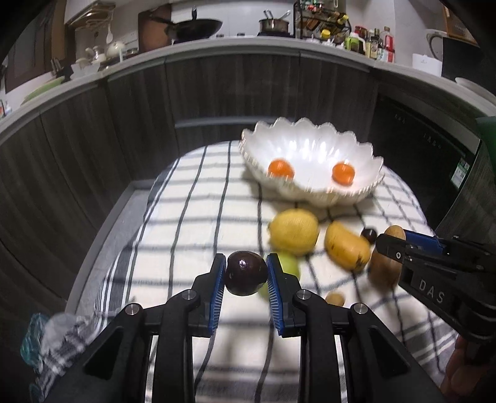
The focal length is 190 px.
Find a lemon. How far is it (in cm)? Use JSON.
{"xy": [293, 230], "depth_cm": 21.4}
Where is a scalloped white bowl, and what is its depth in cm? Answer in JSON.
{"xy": [312, 148], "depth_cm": 42.9}
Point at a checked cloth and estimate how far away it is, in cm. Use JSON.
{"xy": [205, 207], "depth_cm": 30.5}
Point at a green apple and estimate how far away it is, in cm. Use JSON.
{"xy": [288, 262], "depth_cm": 18.5}
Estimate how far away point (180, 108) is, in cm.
77.2
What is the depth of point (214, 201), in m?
0.32
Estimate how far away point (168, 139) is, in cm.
88.1
